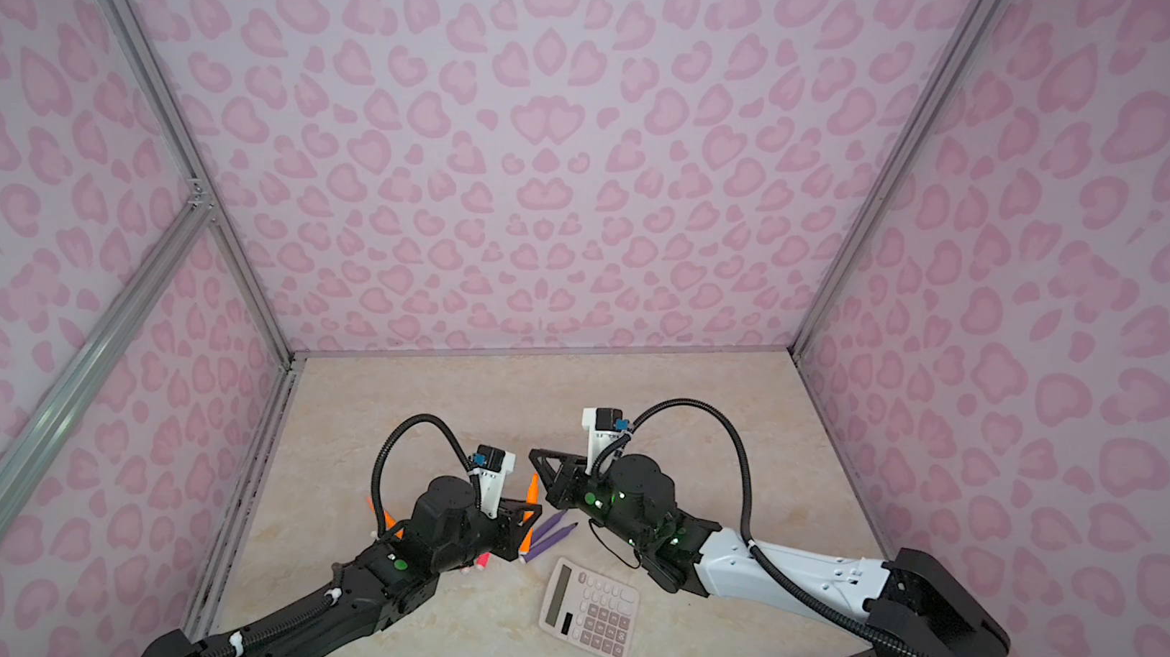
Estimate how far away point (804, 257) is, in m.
1.080
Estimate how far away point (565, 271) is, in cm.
110.7
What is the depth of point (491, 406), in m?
1.139
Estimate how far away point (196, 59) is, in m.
0.816
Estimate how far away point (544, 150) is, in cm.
92.5
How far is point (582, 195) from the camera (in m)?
0.989
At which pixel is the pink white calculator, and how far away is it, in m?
(593, 611), 0.843 m
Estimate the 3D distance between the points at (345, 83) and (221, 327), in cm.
50.0
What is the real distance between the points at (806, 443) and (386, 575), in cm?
87.4
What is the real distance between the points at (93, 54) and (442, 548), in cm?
80.5
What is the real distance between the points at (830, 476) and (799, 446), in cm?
7.8
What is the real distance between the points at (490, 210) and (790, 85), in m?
0.523
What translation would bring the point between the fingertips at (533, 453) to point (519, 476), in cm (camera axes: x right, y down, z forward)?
-2.2, 2.4, -6.9
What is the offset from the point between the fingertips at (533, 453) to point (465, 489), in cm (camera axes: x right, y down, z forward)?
-8.7, 2.6, -15.1
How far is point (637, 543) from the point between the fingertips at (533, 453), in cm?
20.4
